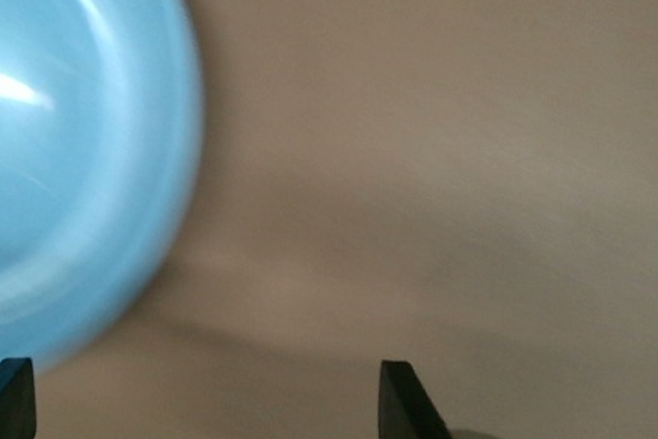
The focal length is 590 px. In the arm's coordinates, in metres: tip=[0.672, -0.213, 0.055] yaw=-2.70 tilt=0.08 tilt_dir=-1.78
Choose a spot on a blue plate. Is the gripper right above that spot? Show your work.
Blue plate: at (135, 32)
Going straight down, the gripper lands at: (208, 332)
Gap right in the picture ~ -0.023 m
Gap up in the picture ~ 0.110 m
Picture right, in the arm's axes = (cos(yaw), sin(yaw)) = (cos(-2.70), sin(-2.70)) = (-0.904, -0.427)
Picture up, in the arm's axes = (-sin(yaw), cos(yaw)) = (0.427, -0.904)
Move = gap right * picture right + gap up * picture up = -0.023 * (-0.904, -0.427) + 0.110 * (0.427, -0.904) = (0.068, -0.090) m
Target = tip + move = (0.672, -0.213) + (0.068, -0.090) = (0.740, -0.303) m
Distance to move = sqrt(0.068**2 + (-0.090)**2) = 0.113 m
Lined up (within 0.02 m)? 0.113 >= 0.02, so no
